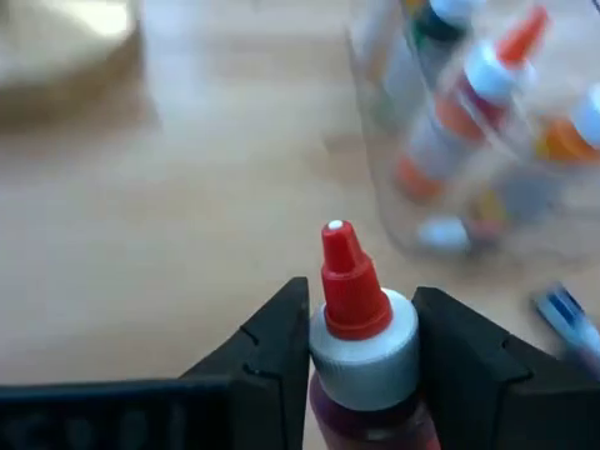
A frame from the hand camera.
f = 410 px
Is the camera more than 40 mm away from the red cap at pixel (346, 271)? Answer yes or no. yes
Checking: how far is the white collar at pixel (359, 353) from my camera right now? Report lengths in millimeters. 86 mm
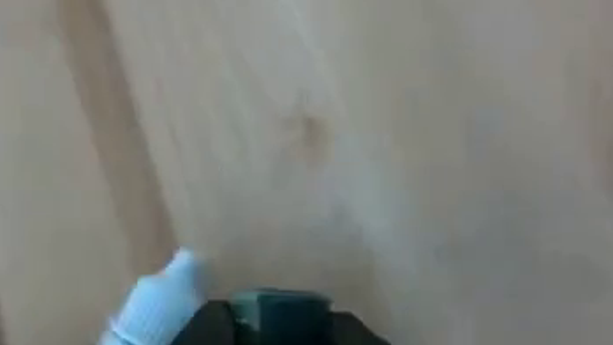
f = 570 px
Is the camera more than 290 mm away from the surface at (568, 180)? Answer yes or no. no
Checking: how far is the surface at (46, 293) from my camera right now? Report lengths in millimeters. 123 mm
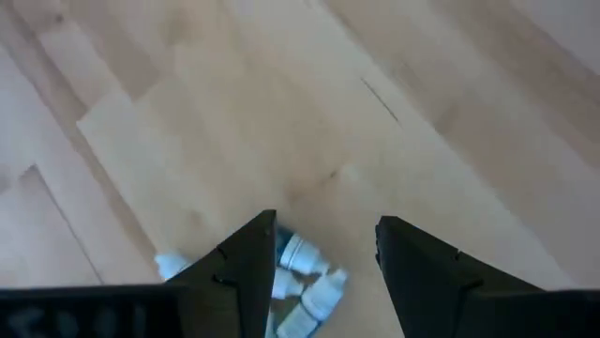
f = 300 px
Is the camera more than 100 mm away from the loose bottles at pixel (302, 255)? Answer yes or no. yes
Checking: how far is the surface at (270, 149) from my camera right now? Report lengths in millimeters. 195 mm
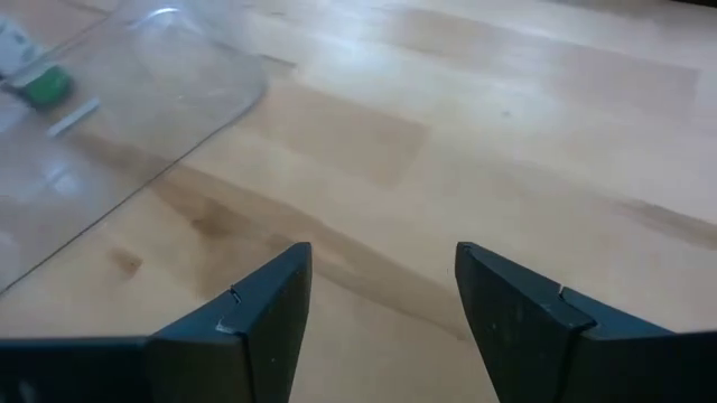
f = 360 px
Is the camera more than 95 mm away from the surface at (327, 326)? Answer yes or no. yes
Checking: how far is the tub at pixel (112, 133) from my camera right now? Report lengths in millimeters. 226 mm
